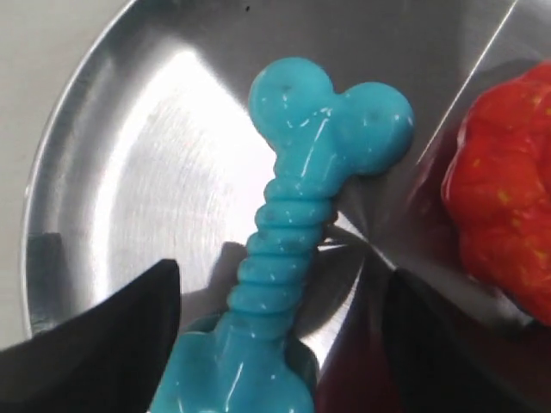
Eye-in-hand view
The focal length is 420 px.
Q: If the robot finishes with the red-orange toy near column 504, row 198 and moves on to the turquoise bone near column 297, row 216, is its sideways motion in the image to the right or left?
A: left
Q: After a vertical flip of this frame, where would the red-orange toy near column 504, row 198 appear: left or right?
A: right
